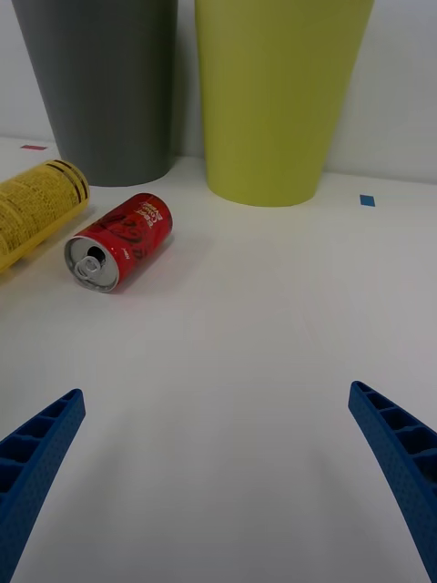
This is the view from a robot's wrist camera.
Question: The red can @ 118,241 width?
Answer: 5.2 centimeters

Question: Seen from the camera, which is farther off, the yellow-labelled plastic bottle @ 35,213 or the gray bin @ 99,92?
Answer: the gray bin

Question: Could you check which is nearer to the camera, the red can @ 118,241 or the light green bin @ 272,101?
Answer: the red can

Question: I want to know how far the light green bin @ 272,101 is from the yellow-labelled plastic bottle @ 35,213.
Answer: 26.6 centimeters

